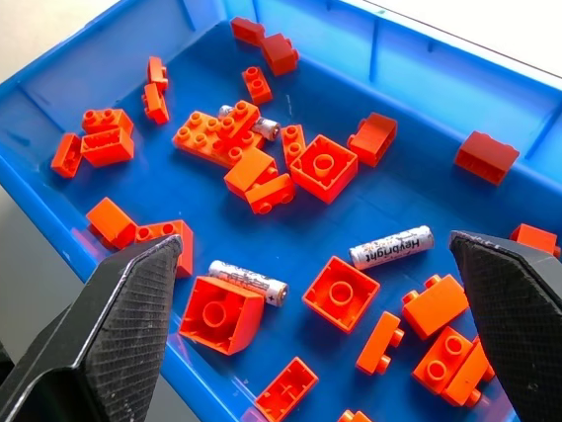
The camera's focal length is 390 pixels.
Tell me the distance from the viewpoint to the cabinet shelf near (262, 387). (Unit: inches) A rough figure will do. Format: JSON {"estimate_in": null}
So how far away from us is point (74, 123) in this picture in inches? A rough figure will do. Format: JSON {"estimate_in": 12}
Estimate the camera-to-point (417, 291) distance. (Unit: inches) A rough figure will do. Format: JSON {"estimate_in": 8}
